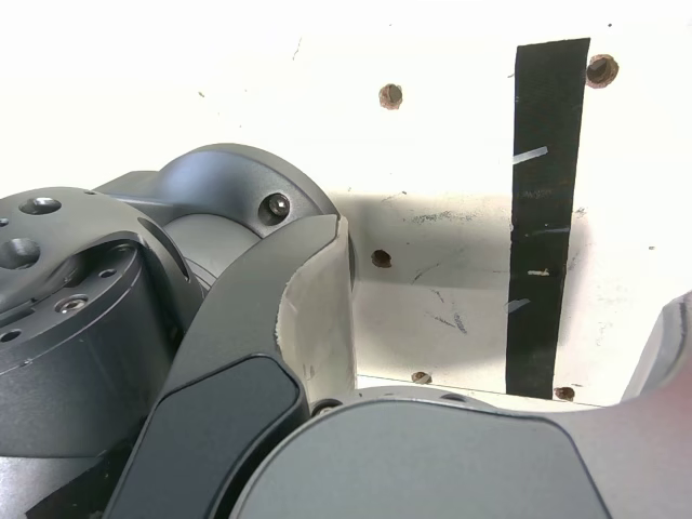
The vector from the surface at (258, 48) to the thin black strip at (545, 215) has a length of 12.2 centimetres.
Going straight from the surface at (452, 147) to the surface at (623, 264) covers 7.6 centimetres.
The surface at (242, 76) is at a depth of 16.3 centimetres.
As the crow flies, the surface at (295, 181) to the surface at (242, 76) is 4.5 centimetres.
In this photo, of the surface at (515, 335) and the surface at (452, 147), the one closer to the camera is the surface at (452, 147).
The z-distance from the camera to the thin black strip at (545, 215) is 15.4 centimetres.
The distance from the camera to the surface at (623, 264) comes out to 15.4 centimetres.
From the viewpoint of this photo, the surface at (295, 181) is 17.0 centimetres away.
